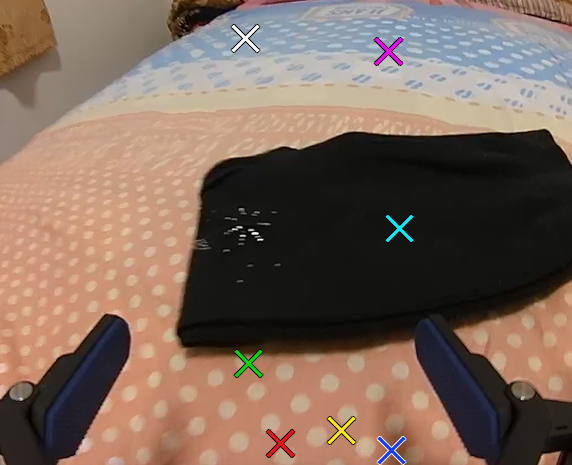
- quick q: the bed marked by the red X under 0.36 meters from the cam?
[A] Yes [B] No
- [A]
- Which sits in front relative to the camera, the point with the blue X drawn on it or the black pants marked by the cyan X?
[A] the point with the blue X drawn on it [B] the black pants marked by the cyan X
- [A]
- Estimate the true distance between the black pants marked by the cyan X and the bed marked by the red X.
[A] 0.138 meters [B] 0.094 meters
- [A]
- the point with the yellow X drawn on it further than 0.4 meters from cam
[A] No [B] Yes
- [A]
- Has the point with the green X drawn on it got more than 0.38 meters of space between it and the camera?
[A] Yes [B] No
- [B]
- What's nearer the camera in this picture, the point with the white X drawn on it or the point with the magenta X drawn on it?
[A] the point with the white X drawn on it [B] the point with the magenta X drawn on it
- [B]
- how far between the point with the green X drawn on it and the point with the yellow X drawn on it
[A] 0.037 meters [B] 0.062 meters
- [B]
